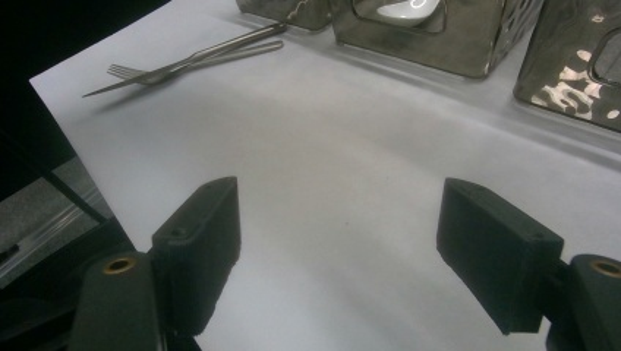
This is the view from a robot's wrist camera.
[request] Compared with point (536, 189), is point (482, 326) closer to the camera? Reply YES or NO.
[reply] YES
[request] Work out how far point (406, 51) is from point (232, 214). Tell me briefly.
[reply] Roughly 22.9 centimetres in a straight line.
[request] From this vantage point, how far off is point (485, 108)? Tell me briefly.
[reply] Its depth is about 22.2 centimetres.
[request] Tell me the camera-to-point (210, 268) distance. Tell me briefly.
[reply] It's about 7.5 centimetres away.
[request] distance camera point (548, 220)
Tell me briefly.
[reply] I'd say 16.7 centimetres.
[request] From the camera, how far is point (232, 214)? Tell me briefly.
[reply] 9.3 centimetres from the camera.
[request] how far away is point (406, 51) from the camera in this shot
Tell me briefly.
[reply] 26.3 centimetres or so.
